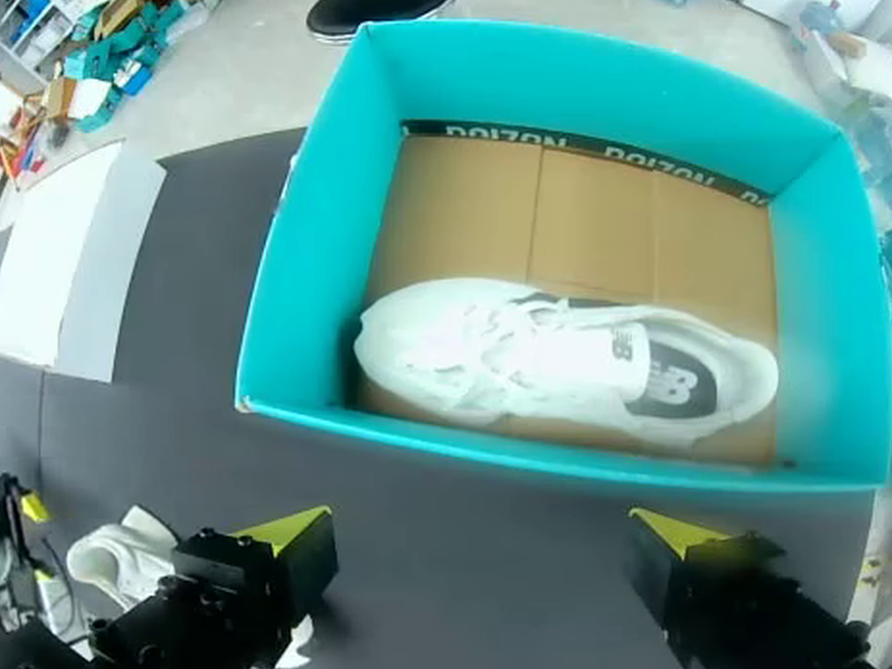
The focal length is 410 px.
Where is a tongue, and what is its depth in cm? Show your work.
Location: (607, 355)
Opposite edges: (521, 362), (650, 362)
Size in pixels = 650 - 521 = 129 px
True size ≈ 7.5 cm
Distance from the camera = focal length · true size / size in pixels = 410 · 7.5 / 129 = 23.8 cm
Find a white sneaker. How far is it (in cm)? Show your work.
Location: (474, 349)
Opposite edges: (561, 417), (572, 300)
Size in pixels = √((572 - 561)² + (417 - 300)²) = 118 px
True size ≈ 7.2 cm
Distance from the camera = focal length · true size / size in pixels = 410 · 7.2 / 118 = 25.0 cm
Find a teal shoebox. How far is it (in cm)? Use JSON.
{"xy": [407, 76], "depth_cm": 27.2}
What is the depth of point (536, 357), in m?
0.235
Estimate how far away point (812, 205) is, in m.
0.264
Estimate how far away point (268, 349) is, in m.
0.202
